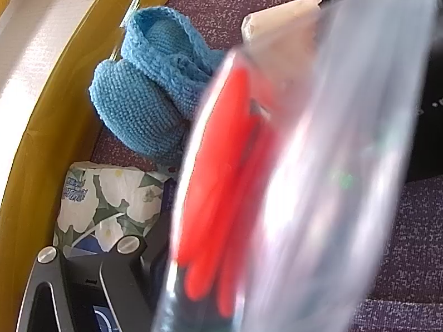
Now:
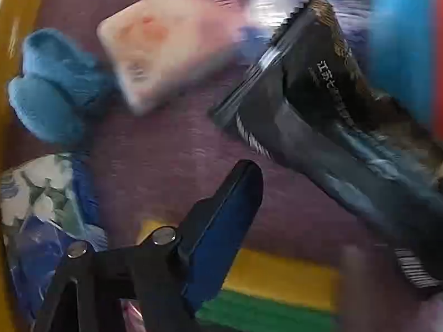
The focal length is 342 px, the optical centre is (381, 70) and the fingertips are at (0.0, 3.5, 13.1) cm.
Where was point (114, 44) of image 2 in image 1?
[260, 47]
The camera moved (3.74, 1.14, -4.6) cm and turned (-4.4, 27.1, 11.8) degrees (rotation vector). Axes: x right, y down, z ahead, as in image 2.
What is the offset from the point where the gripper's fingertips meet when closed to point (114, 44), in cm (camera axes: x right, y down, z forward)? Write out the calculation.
Match in image 1: (260, 47)
Lens distortion: too large to triangulate
Estimated depth ≈ 12.8 cm
Right of the camera ≈ -12.9 cm
Down from the camera ≈ -1.2 cm
From the fingertips = (right, down, depth) − fingertips = (-12.9, -1.2, 12.8) − (0.0, 3.5, 13.1) = (-12.9, -4.7, -0.3) cm
If I closed now, would that point be between the fingertips? no
